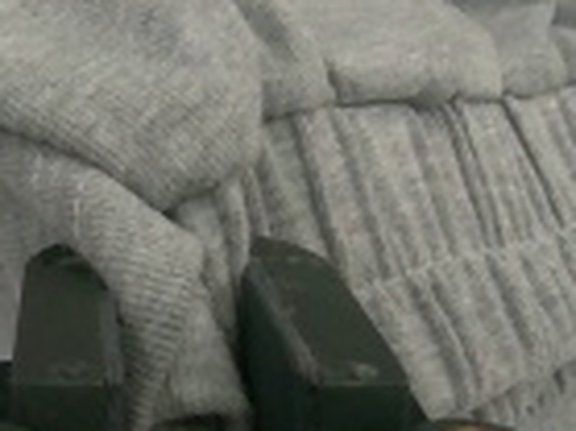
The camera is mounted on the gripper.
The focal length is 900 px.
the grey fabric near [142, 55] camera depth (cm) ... 11
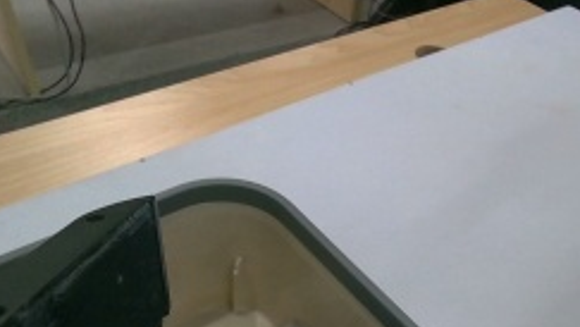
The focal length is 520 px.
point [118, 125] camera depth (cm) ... 46
